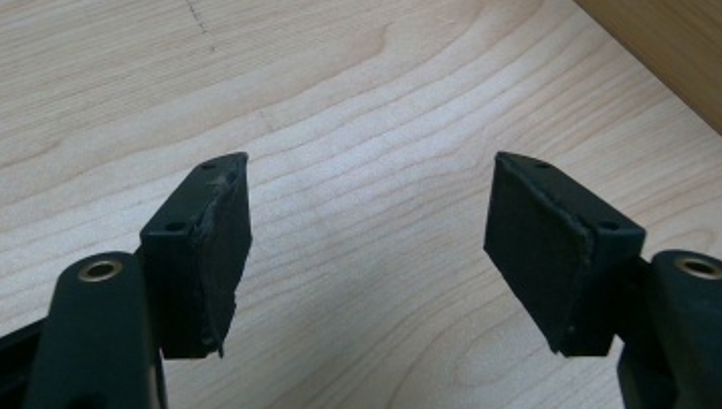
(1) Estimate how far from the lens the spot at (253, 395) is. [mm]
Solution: Approx. 119 millimeters.
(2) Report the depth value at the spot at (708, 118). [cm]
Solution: Approx. 17.4 centimeters.
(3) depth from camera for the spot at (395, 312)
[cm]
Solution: Approx. 13.2 centimeters.
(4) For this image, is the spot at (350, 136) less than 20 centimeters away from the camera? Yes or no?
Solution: Yes.
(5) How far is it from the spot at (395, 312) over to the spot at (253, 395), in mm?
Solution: Approx. 46 millimeters.
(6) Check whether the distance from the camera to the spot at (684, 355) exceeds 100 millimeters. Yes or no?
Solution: No.
